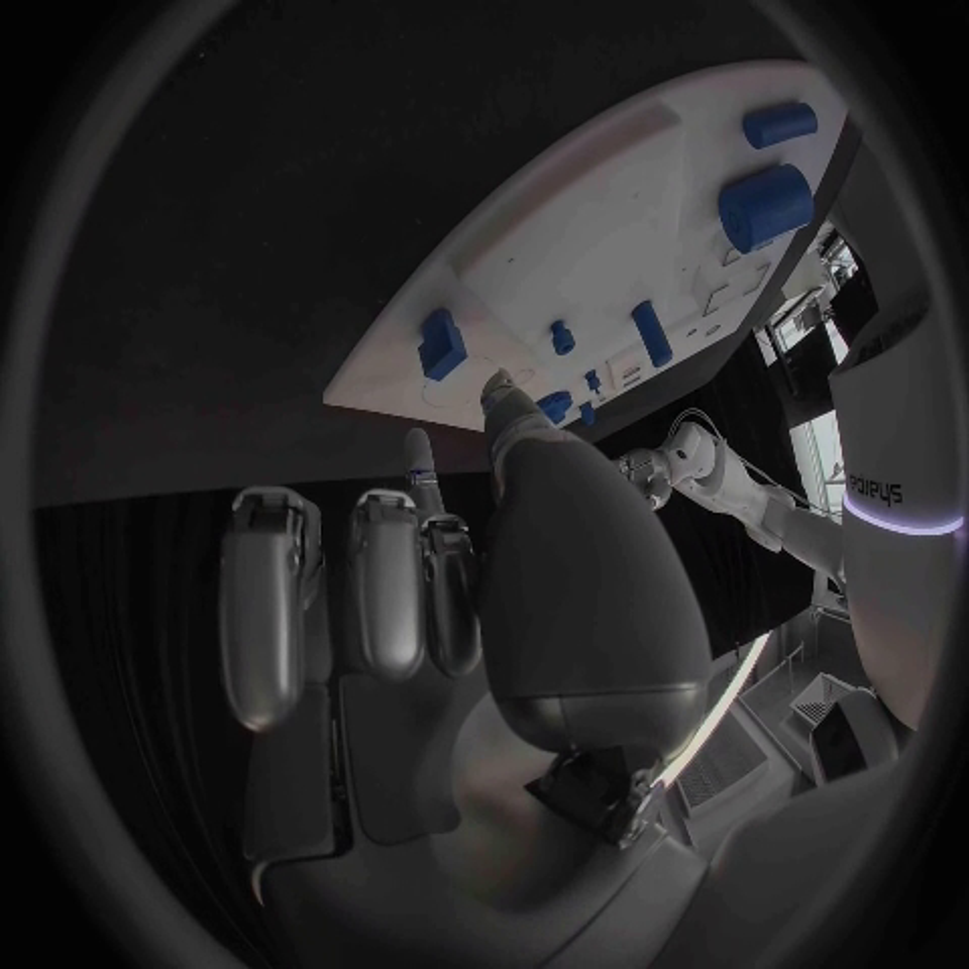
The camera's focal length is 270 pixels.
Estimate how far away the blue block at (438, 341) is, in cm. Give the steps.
True size ≈ 2.7 cm
Edges: (430, 316), (448, 371)
Size in the image = √((448 − 430)² + (371 − 316)²) = 58 px
Depth = focal length × true size / size in the image = 270 × 2.7 / 58 = 12.6 cm
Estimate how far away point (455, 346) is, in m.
0.126
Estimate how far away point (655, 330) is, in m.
0.152
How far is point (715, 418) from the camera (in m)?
1.142
